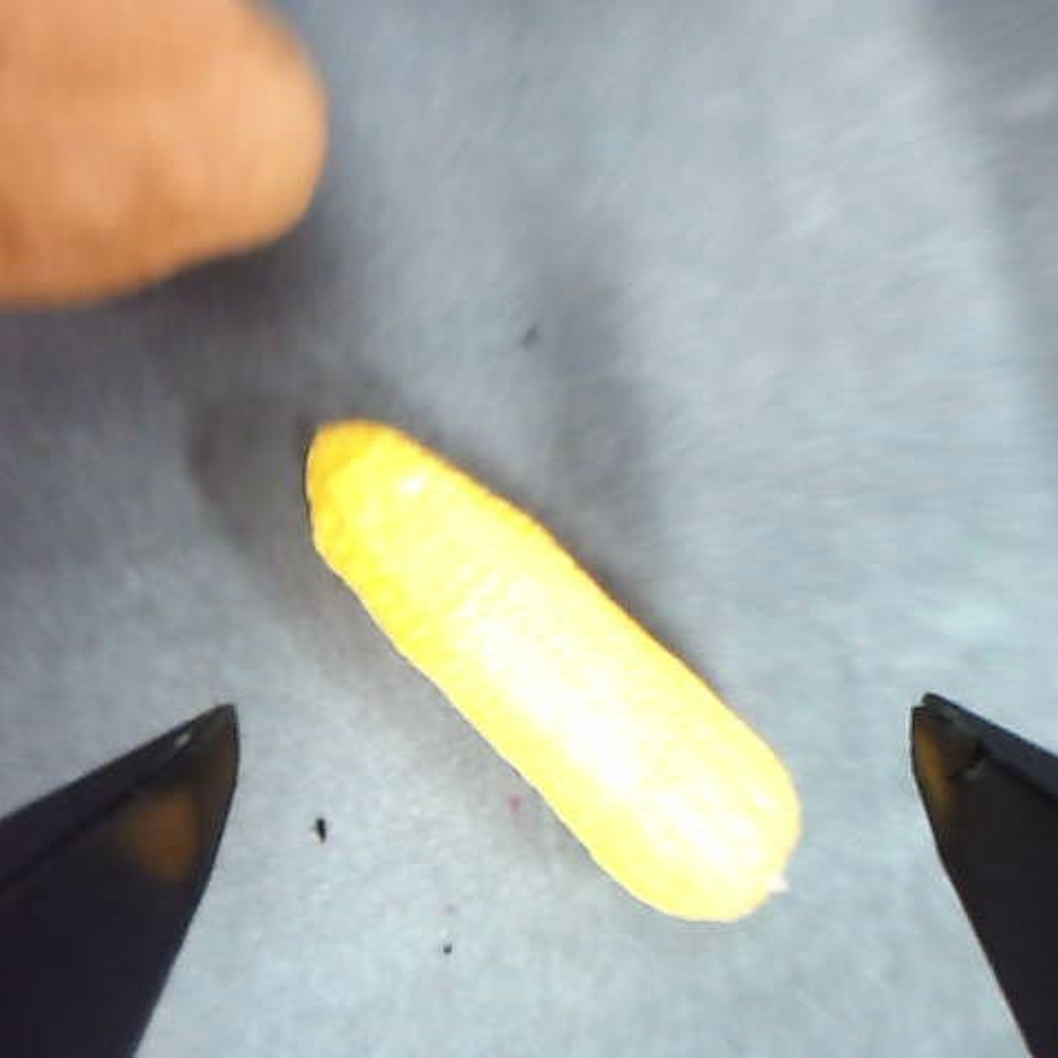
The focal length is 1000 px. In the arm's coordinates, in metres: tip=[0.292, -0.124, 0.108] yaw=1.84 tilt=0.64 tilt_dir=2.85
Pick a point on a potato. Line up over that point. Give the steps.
Potato: pixel (67, 144)
Where the gripper would land: (416, 720)
Gap right in the picture: about -0.071 m
Gap up in the picture: about 0.094 m
Picture right, in the arm's axes = (cos(yaw), sin(yaw)) = (cos(1.84), sin(1.84)) = (-0.266, 0.964)
Picture up, in the arm's axes = (-sin(yaw), cos(yaw)) = (-0.964, -0.266)
Move = gap right * picture right + gap up * picture up = -0.071 * (-0.266, 0.964) + 0.094 * (-0.964, -0.266) = (-0.072, -0.093) m
New position = tip + move = (0.292, -0.124) + (-0.072, -0.093) = (0.220, -0.217) m
Distance to move = sqrt((-0.072)^2 + (-0.093)^2) = 0.118 m
Lined up before moving (within 0.02 m)? 0.118 >= 0.02, so no
